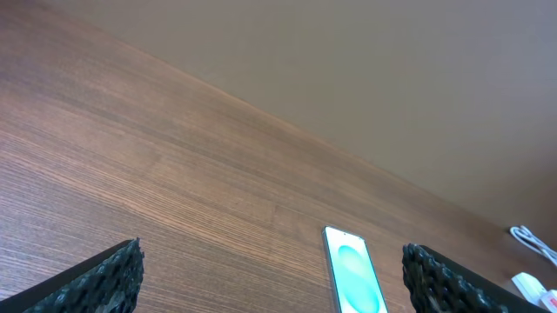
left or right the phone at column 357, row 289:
right
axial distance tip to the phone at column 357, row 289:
0.157 m
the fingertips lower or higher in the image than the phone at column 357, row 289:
higher
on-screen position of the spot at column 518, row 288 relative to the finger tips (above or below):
below
